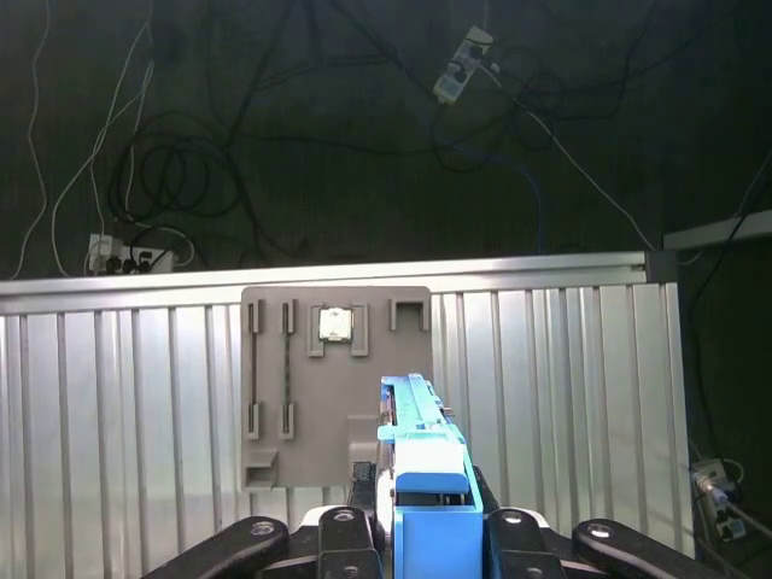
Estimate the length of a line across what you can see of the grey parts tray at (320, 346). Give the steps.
Actual span ≈ 21.5 cm
Edge pixels: (336, 287), (336, 485)
Span in pixels = 485 − 287 = 198 px
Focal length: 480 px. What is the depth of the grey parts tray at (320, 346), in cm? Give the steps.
Depth = focal length × actual span / span in pixels = 480 × 21.5 / 198 = 52.1 cm
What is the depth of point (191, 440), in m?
0.519
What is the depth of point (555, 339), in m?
0.543
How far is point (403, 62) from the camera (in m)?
1.394
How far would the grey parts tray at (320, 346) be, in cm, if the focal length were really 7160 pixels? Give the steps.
Depth = focal length × actual span / span in pixels = 7160 × 21.5 / 198 = 777.5 cm
